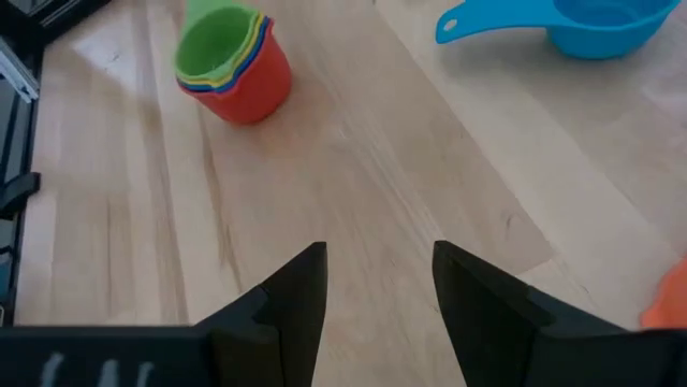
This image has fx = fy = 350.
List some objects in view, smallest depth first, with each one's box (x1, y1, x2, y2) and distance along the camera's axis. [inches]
orange object: [641, 258, 687, 328]; 6.1 in
blue measuring cup: [436, 0, 681, 59]; 7.7 in
orange object: [181, 22, 292, 125]; 10.4 in
green cup: [175, 0, 260, 83]; 11.0 in

